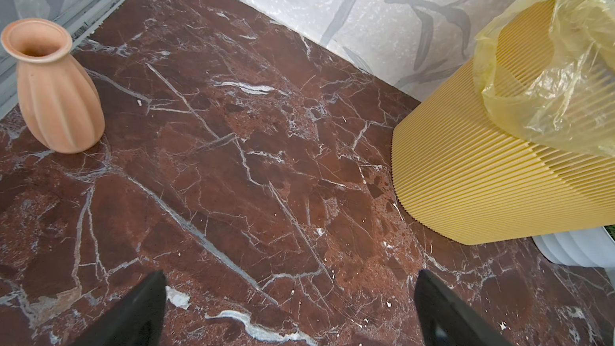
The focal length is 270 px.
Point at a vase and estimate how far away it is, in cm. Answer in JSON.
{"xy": [60, 103], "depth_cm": 21.8}
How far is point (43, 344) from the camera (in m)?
0.21
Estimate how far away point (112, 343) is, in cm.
6.8
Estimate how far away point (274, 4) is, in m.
0.55
